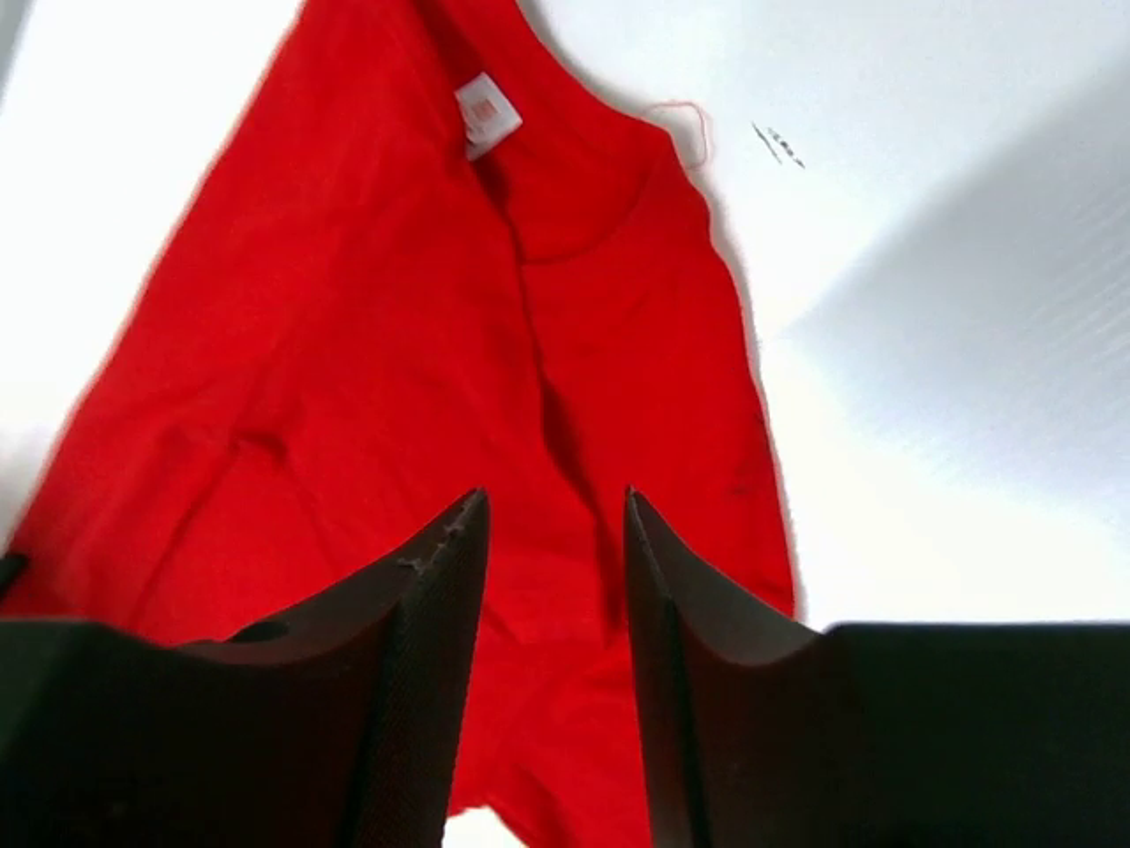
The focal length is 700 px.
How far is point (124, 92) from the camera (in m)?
0.372
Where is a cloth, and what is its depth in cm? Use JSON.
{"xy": [382, 325], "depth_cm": 31.6}
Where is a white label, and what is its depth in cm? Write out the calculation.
Pixel: (491, 115)
Opposite edges: (461, 87), (499, 142)
Span in pixels = sqrt((499 - 461)**2 + (142 - 87)**2) = 67 px
True span ~ 2.7 cm
Distance from the camera = focal length * true span / span in pixels = 700 * 2.7 / 67 = 28.2 cm
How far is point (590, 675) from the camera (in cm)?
30.8
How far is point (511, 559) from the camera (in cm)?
31.0
